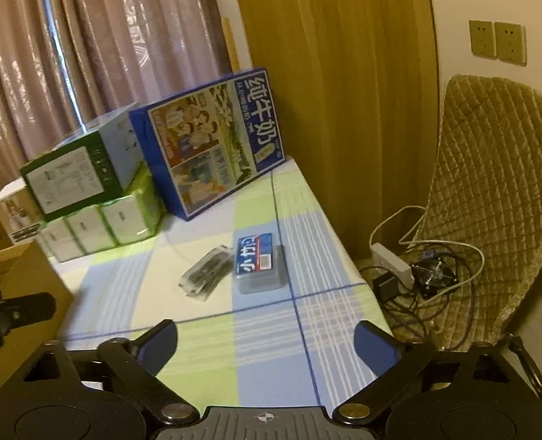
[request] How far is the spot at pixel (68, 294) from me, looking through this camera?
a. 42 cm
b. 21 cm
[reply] a
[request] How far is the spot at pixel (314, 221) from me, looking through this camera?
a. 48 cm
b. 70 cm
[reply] a
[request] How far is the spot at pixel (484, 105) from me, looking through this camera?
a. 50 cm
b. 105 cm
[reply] a
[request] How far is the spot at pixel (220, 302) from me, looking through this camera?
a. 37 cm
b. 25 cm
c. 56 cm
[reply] a
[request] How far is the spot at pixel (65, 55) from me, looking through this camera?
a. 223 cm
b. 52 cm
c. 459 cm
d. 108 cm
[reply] d
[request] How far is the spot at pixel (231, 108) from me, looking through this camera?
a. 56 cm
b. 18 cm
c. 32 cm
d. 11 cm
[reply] a
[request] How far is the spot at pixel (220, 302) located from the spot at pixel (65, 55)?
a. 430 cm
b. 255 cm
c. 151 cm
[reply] c
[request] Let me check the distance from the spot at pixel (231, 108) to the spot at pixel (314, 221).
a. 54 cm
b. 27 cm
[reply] b
